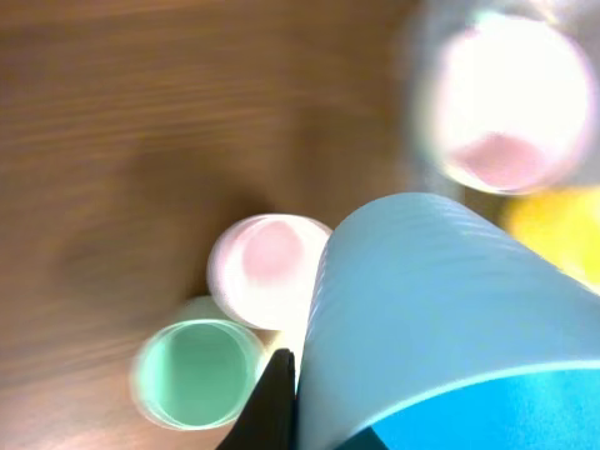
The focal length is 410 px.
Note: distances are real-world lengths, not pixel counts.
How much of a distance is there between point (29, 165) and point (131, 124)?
8.3 cm

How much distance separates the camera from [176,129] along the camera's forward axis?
1.050 feet

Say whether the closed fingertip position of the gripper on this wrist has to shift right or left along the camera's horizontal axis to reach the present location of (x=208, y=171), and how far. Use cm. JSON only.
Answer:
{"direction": "left", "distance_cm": 7.4}

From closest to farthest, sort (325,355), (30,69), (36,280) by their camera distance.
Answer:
(325,355) < (30,69) < (36,280)

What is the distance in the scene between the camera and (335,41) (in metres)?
0.327

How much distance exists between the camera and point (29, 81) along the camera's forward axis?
0.988ft

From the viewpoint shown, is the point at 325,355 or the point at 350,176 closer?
the point at 325,355

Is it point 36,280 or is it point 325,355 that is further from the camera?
point 36,280

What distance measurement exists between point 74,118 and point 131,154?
0.048 m

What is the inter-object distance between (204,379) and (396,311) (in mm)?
257

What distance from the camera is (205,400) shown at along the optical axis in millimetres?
282

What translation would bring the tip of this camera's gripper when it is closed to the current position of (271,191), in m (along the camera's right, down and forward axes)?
(-0.024, -0.061, 0.242)

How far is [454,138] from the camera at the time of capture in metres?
0.333

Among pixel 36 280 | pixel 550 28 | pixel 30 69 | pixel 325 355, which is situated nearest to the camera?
pixel 325 355

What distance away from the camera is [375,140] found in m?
0.343

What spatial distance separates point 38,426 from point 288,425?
0.379 m

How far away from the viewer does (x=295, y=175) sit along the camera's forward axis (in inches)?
13.30

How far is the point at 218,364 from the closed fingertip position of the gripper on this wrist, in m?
0.222

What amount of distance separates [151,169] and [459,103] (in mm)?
255

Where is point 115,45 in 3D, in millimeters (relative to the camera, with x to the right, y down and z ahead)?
(-138, -135, 306)

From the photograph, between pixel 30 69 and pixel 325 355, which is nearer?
pixel 325 355

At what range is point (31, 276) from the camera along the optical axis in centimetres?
32.1

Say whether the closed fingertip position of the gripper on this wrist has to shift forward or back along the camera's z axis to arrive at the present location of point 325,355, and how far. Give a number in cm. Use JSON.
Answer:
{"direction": "back", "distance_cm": 2.5}

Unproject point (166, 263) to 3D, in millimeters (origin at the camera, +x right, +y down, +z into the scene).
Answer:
(-109, 31, 334)

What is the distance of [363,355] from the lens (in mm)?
64

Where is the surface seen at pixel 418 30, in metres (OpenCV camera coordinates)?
(0.098, -0.161, 0.334)
